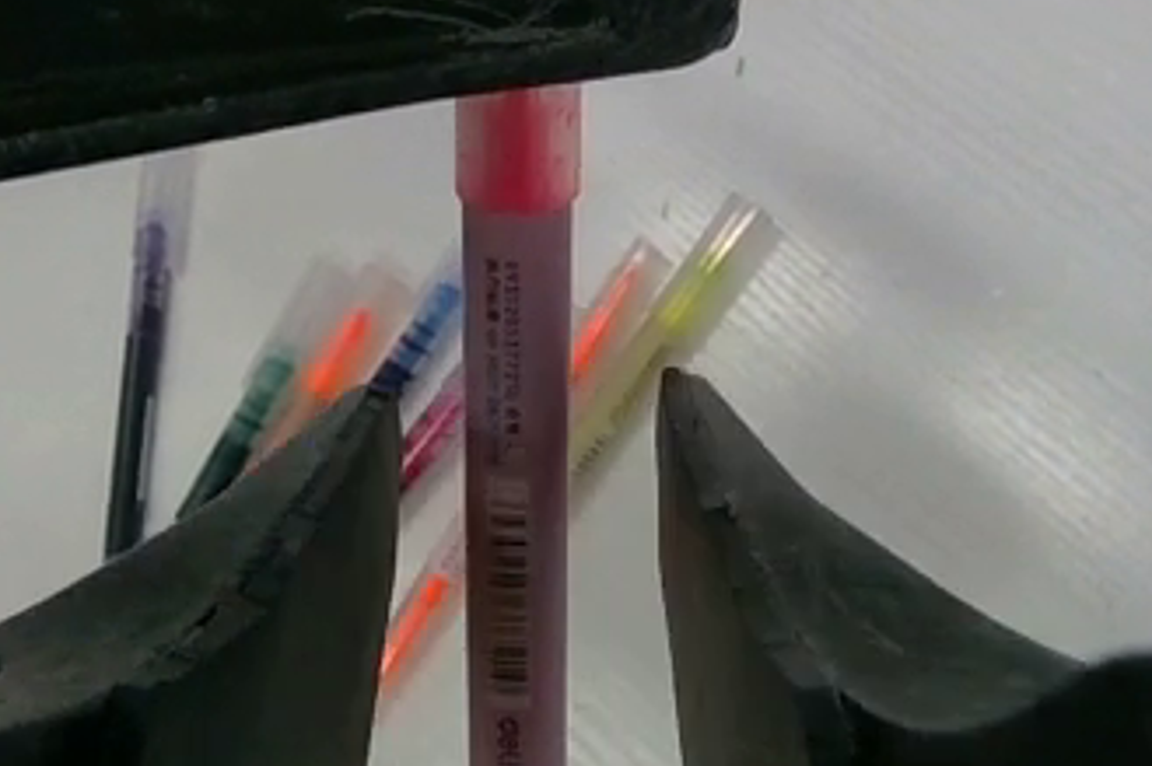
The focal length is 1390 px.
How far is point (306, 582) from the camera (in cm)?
10.4
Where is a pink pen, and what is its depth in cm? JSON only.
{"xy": [516, 138], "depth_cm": 13.5}
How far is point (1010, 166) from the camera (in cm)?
33.1
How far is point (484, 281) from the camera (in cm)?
14.0
